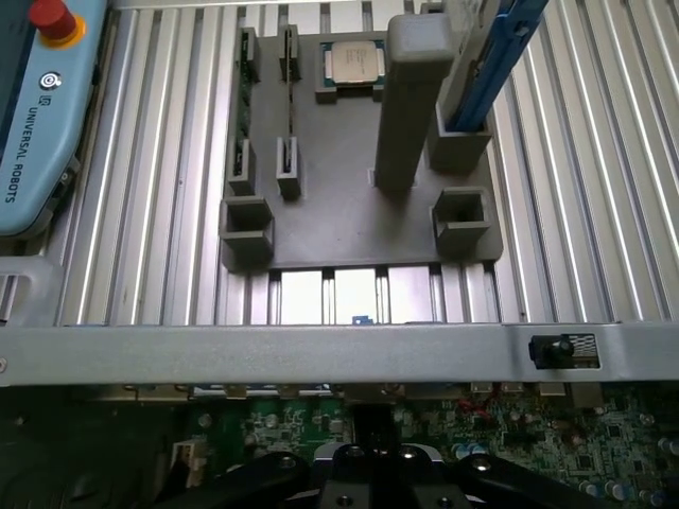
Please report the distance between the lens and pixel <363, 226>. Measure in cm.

31.7cm from the camera.

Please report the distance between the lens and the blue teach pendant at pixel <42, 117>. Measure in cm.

31.7cm from the camera.

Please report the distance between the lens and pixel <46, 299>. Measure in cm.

16.5cm from the camera.

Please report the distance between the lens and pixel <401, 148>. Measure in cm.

27.6cm from the camera.

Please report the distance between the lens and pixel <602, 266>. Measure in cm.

30.6cm from the camera.

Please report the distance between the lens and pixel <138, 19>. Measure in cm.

39.4cm from the camera.

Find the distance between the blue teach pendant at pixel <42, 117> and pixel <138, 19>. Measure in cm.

About 14.7cm.

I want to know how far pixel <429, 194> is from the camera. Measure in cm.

Maybe 32.5cm.

